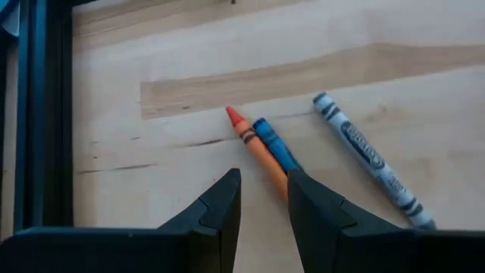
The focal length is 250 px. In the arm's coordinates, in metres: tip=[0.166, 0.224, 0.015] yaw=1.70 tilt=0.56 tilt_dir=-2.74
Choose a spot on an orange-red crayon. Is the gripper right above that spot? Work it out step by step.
Orange-red crayon: at (243, 128)
Where the gripper would land: (270, 182)
Gap right in the picture ≈ -0.014 m
Gap up in the picture ≈ 0.029 m
Picture right, in the arm's axes = (cos(yaw), sin(yaw)) = (cos(1.70), sin(1.70)) = (-0.129, 0.992)
Picture up, in the arm's axes = (-sin(yaw), cos(yaw)) = (-0.992, -0.129)
Move = gap right · picture right + gap up · picture up = -0.014 · (-0.129, 0.992) + 0.029 · (-0.992, -0.129) = (-0.027, -0.018) m
New position = tip + move = (0.166, 0.224) + (-0.027, -0.018) = (0.139, 0.206) m
Distance to move = √((-0.027)² + (-0.018)²) = 0.032 m
Lined up (within 0.02 m)? 0.032 ≥ 0.02, so no
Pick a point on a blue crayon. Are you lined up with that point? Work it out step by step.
Blue crayon: at (273, 142)
Where the gripper would land: (270, 182)
Gap right in the picture ≈ 0.003 m
Gap up in the picture ≈ 0.020 m
Picture right, in the arm's axes = (cos(yaw), sin(yaw)) = (cos(1.70), sin(1.70)) = (-0.129, 0.992)
Picture up, in the arm's axes = (-sin(yaw), cos(yaw)) = (-0.992, -0.129)
Move = gap right · picture right + gap up · picture up = 0.003 · (-0.129, 0.992) + 0.020 · (-0.992, -0.129) = (-0.020, 0.000) m
New position = tip + move = (0.166, 0.224) + (-0.020, 0.000) = (0.146, 0.224) m
Distance to move = √((-0.020)² + 0.000²) = 0.02000 m
Lined up (within 0.02 m)? 0.02000 ≥ 0.02, so no
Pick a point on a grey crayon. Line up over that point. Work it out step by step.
Grey crayon: at (403, 198)
Where the gripper would land: (270, 182)
Gap right in the picture ≈ 0.064 m
Gap up in the picture ≈ -0.008 m
Picture right, in the arm's axes = (cos(yaw), sin(yaw)) = (cos(1.70), sin(1.70)) = (-0.129, 0.992)
Picture up, in the arm's axes = (-sin(yaw), cos(yaw)) = (-0.992, -0.129)
Move = gap right · picture right + gap up · picture up = 0.064 · (-0.129, 0.992) + (-0.008) · (-0.992, -0.129) = (0.000, 0.065) m
New position = tip + move = (0.166, 0.224) + (0.000, 0.065) = (0.166, 0.289) m
Distance to move = √(0.000² + 0.065²) = 0.065 m
Lined up to begin with (within 0.02 m)? 0.065 ≥ 0.02, so no
